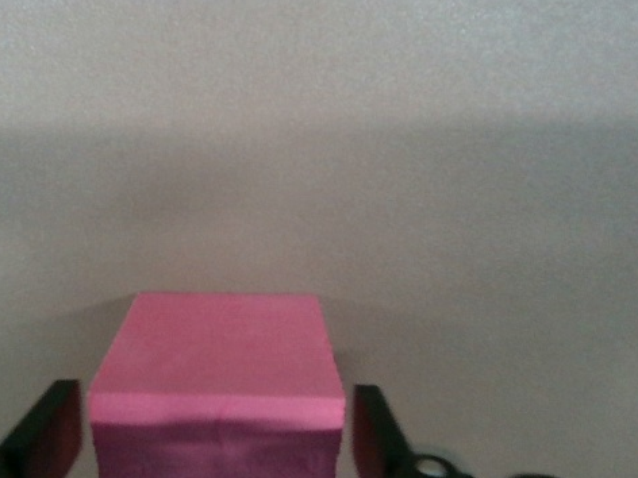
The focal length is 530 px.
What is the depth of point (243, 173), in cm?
16.3
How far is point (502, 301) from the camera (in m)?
0.173
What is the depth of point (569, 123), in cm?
15.7
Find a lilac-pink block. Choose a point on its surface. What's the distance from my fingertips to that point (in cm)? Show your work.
Where the fingertips would meet: pixel (217, 416), depth ≈ 16.4 cm
Lilac-pink block: pixel (216, 405), depth ≈ 11.8 cm
Ahead = object depth - fingertip depth = 11.8 - 16.4 = -4.6 cm
Right of the fingertips ≈ 0.3 cm
Down from the fingertips ≈ -2.0 cm
Straight-line distance = sqrt(ahead^2 + right^2 + down^2) = sqrt((-4.6)^2 + 0.3^2 + (-2.0)^2) = 5.0 cm
